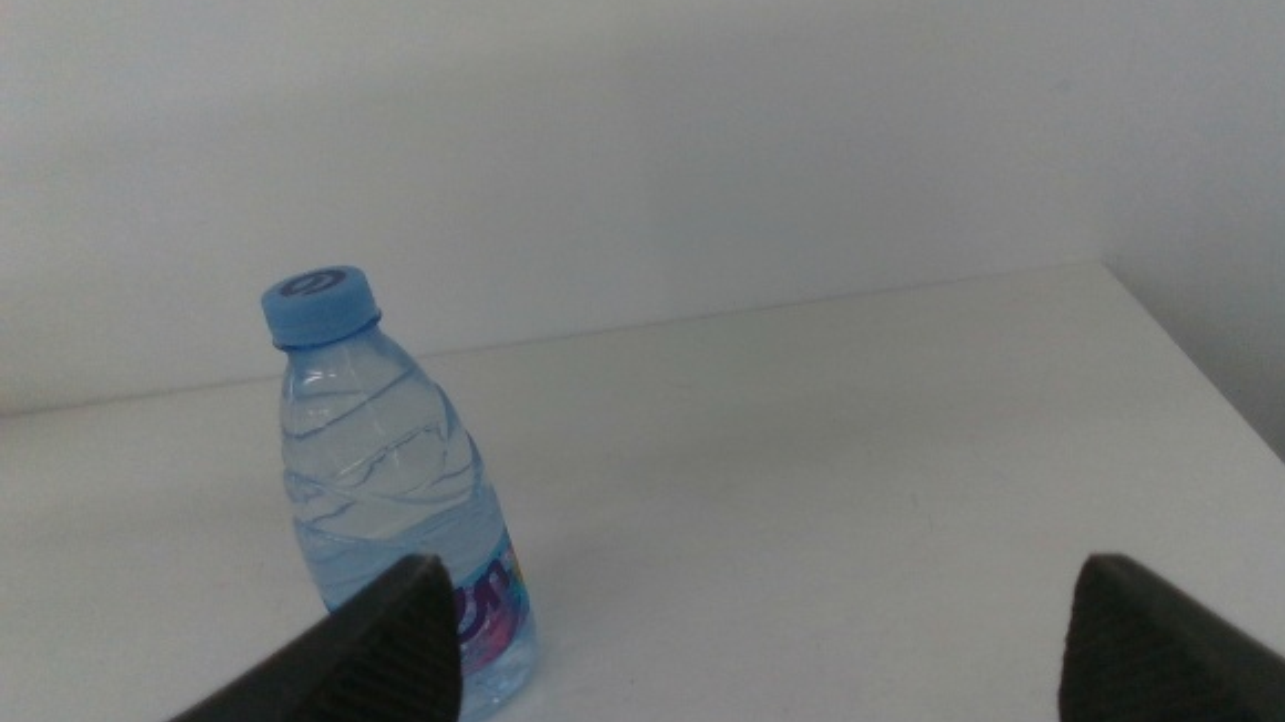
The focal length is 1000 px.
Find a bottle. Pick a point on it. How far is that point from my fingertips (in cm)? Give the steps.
Where the fingertips would meet: pixel (756, 639), depth: about 11.9 cm
Bottle: pixel (391, 494), depth: about 31.6 cm
Ahead = object depth - fingertip depth = 31.6 - 11.9 = 19.7 cm
Right of the fingertips: about -10.3 cm
Down from the fingertips: about 0.8 cm
Distance = sqrt(ahead^2 + right^2 + down^2) = sqrt(19.7^2 + (-10.3)^2 + 0.8^2) = 22.2 cm
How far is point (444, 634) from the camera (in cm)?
11.3
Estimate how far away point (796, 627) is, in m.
0.37
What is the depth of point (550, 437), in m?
0.54
